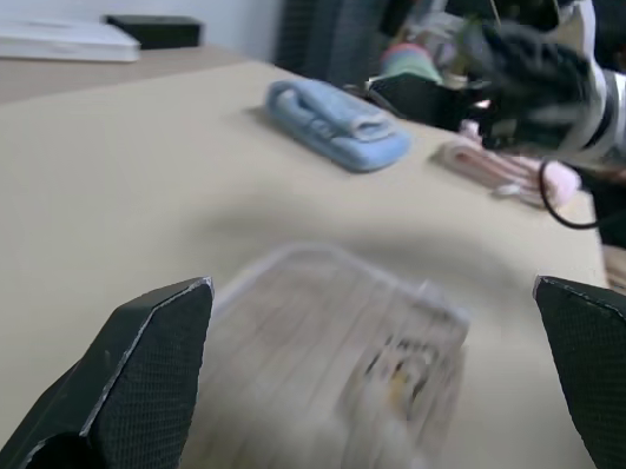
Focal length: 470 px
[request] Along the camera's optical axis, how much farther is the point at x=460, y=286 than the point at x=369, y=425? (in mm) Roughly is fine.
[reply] 179 millimetres.
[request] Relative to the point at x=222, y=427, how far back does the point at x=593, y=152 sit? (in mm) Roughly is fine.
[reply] 124 millimetres.
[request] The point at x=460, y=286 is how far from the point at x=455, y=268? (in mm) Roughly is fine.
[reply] 27 millimetres.
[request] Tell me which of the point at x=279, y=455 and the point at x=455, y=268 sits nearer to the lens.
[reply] The point at x=279, y=455.
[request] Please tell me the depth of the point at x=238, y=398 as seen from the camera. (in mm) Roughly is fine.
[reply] 183 millimetres.
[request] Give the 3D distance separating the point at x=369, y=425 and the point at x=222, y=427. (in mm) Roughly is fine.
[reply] 58 millimetres.
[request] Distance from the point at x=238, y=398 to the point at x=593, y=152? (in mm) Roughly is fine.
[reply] 272 millimetres.
